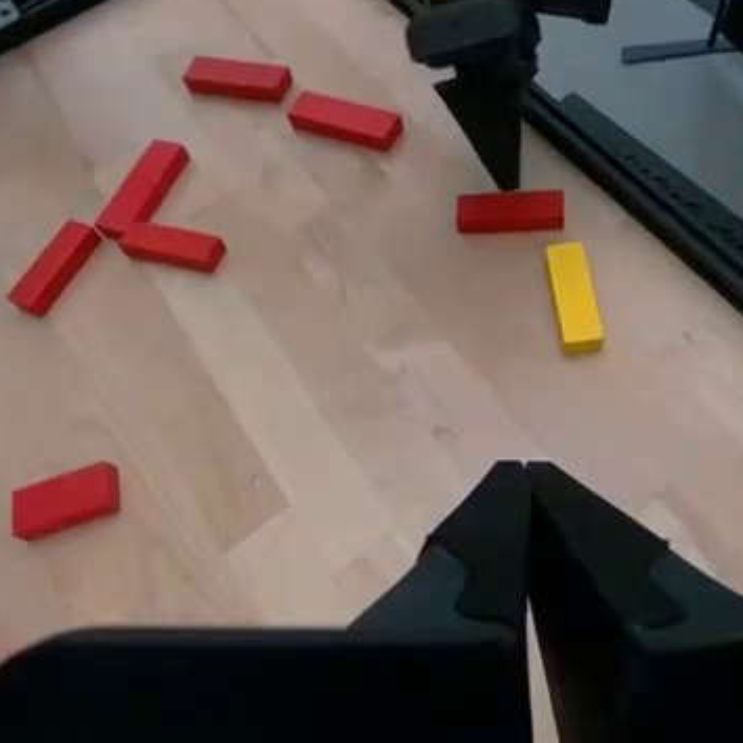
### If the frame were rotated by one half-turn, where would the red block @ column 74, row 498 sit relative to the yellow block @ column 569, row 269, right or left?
Right.

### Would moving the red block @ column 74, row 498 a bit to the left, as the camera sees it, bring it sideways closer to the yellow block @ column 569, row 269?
No.

